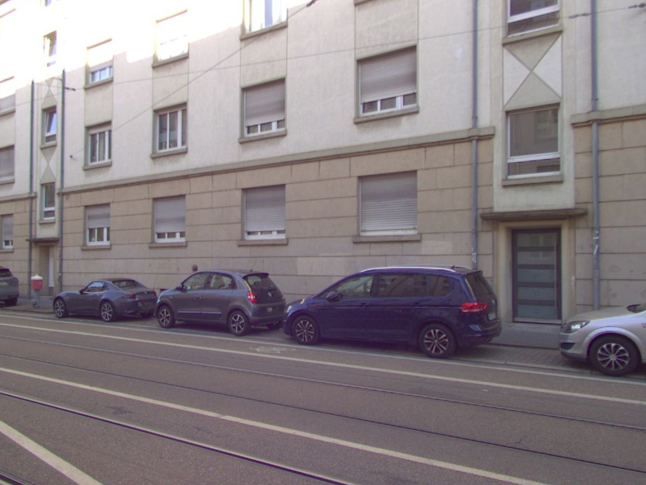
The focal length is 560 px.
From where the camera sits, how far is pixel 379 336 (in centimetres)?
1119

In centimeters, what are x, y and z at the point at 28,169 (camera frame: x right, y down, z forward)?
(-1347, -327, 2436)

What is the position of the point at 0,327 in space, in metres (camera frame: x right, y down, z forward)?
(-8.30, 2.15, 13.55)

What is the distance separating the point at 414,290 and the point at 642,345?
3533 millimetres

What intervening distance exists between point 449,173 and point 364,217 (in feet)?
8.42

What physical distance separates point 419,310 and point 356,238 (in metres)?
5.29

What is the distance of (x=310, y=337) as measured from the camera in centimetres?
1200

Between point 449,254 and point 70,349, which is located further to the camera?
point 449,254

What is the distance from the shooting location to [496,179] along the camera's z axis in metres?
14.3

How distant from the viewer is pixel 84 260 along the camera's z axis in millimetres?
22008

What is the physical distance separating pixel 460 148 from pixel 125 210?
41.1 feet

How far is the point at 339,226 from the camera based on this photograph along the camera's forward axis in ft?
53.2

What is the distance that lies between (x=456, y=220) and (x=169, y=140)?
429 inches

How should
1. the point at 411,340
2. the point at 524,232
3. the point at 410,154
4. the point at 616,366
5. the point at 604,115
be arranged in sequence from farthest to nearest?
the point at 410,154 > the point at 524,232 > the point at 604,115 > the point at 411,340 > the point at 616,366

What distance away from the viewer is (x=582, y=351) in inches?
382

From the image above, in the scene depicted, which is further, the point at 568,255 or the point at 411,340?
the point at 568,255

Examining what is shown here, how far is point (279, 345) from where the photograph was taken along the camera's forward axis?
1194 cm

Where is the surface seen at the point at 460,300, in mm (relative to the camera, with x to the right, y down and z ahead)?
(2410, 1014, 10539)

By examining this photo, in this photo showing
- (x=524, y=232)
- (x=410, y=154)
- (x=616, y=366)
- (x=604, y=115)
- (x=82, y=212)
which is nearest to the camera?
(x=616, y=366)

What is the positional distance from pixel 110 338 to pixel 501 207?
955 centimetres

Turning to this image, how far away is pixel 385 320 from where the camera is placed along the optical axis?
36.5 feet

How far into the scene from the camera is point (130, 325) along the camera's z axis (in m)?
15.3

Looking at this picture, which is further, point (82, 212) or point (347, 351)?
point (82, 212)
